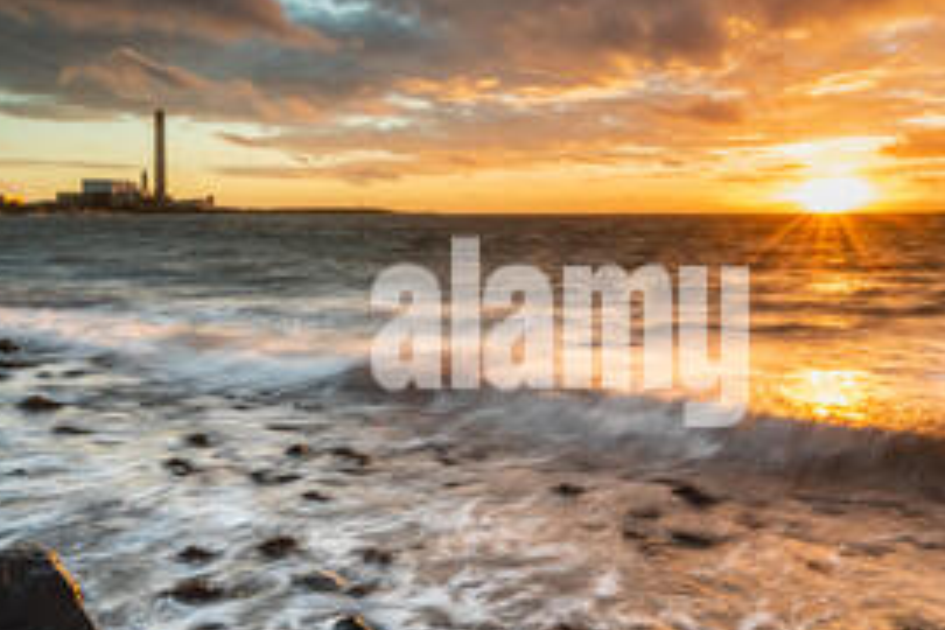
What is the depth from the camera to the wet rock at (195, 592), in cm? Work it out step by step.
Opposite edges: (168, 590), (224, 590)
Real span parallel to the image plane ≈ 30.7 cm
Span in pixels = 224 - 168 = 56 px
Focal length ≈ 700 px
Distance from the camera = focal length · real span / span in pixels = 700 · 30.7 / 56 = 383.8 cm
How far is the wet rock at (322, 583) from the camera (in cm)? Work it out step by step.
Opposite edges: (295, 578), (350, 583)
Real span parallel to the image plane ≈ 31.5 cm
Span in pixels = √((350 - 295)² + (583 - 578)²) = 55 px
Distance from the camera = focal length · real span / span in pixels = 700 · 31.5 / 55 = 400.9 cm
